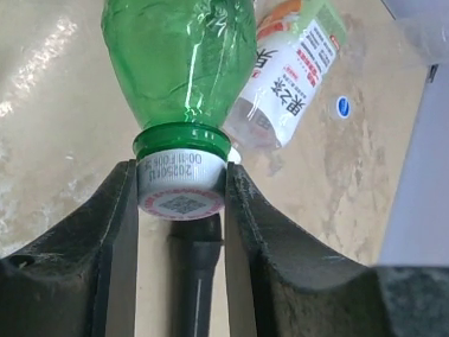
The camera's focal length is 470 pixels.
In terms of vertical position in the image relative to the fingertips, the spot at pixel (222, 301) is further down.
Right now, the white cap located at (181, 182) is 11 millimeters from the gripper tips.
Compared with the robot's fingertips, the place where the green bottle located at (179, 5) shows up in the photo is higher.
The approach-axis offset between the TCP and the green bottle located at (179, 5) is 50 millimeters.
